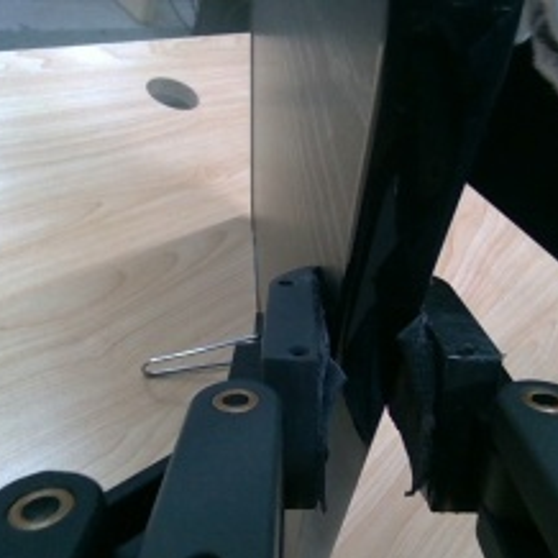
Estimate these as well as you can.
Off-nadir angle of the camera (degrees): 47°
